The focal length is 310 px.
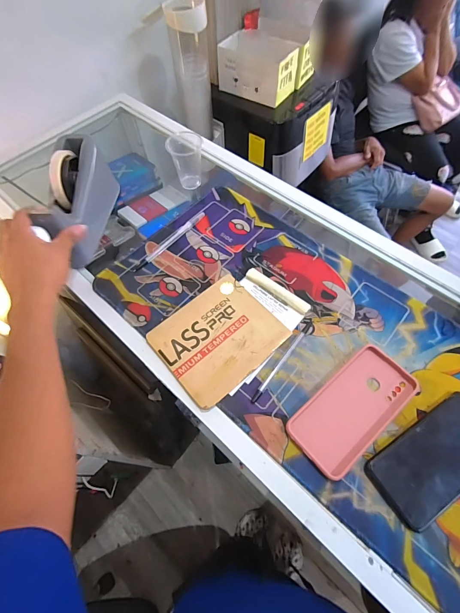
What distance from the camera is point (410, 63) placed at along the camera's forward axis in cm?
124.1

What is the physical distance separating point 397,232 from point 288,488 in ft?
5.150

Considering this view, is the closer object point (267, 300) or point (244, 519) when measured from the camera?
point (267, 300)

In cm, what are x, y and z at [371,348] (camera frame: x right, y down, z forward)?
(18.7, 5.5, 40.9)

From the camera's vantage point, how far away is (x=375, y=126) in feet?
4.998

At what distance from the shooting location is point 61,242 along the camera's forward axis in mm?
434

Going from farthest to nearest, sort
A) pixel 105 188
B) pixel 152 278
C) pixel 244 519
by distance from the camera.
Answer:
pixel 244 519 → pixel 105 188 → pixel 152 278

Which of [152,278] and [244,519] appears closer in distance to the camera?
[152,278]

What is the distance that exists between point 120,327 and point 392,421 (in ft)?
1.220

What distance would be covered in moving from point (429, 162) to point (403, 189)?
289 millimetres

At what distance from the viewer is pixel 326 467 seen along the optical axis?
0.344m

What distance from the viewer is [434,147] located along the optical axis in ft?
4.596

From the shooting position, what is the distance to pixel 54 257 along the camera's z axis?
0.394 m

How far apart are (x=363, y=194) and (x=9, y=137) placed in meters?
1.146

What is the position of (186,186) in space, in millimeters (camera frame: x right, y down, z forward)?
(-82, -228, 591)

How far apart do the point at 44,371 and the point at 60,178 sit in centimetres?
28.8

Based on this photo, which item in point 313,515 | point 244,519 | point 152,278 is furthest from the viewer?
point 244,519

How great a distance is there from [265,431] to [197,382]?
0.337 ft

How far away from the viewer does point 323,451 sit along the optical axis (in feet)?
1.159

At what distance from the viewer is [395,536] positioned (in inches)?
12.50

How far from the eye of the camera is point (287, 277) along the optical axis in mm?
475

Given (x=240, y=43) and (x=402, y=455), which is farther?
(x=240, y=43)

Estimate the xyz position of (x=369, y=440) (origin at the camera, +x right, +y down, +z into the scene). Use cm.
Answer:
(16.1, 15.4, 35.8)
